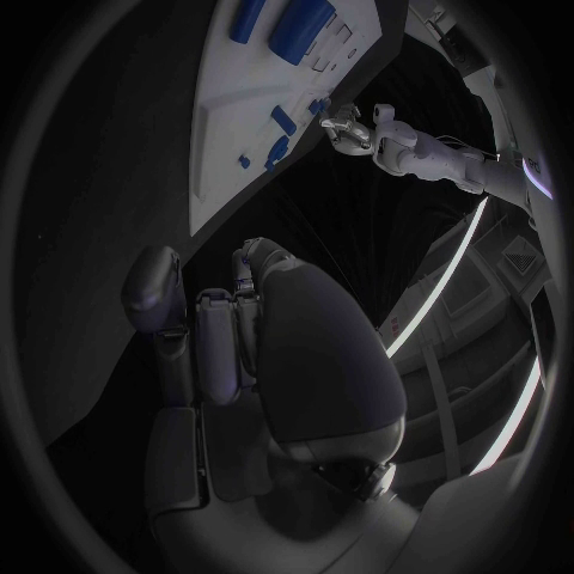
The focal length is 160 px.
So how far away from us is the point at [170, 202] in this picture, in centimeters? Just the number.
15.8
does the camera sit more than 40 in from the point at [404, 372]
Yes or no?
Yes.
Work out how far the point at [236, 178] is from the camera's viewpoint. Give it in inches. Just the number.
10.2
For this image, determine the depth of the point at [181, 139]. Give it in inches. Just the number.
4.2
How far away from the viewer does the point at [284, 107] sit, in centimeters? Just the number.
18.6
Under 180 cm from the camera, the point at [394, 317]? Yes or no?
No.
